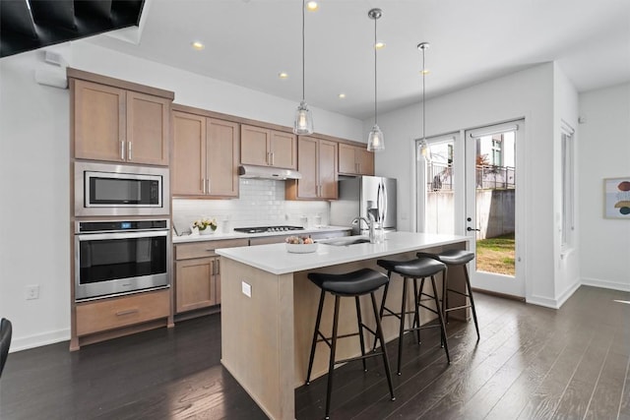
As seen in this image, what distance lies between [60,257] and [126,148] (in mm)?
1257

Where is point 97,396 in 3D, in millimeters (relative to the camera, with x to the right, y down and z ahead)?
(-1445, 1245, 1952)

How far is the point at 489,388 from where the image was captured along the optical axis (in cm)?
201

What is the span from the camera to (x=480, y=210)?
14.2 ft

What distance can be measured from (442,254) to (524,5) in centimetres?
228

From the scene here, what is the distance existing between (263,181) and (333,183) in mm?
1244

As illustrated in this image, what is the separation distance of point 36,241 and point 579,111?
723 cm

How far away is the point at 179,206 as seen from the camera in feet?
12.3

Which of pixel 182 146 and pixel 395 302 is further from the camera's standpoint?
pixel 182 146

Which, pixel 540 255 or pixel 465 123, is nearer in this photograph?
pixel 540 255

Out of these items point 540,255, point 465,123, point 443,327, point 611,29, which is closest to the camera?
point 443,327

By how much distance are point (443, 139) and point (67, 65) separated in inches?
192

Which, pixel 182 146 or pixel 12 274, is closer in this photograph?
pixel 12 274

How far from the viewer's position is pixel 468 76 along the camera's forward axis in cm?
394

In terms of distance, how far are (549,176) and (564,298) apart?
163 cm

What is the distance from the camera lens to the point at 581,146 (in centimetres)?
458

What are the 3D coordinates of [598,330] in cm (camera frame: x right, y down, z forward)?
(283, 120, 292)

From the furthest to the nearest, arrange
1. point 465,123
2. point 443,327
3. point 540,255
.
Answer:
point 465,123 → point 540,255 → point 443,327

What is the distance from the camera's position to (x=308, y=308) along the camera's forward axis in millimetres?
2104

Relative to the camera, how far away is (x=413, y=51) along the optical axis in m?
3.29

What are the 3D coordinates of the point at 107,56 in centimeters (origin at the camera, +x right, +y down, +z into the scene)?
(-227, -168, 322)

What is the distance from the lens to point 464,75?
3.90 meters

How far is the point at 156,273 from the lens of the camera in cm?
300
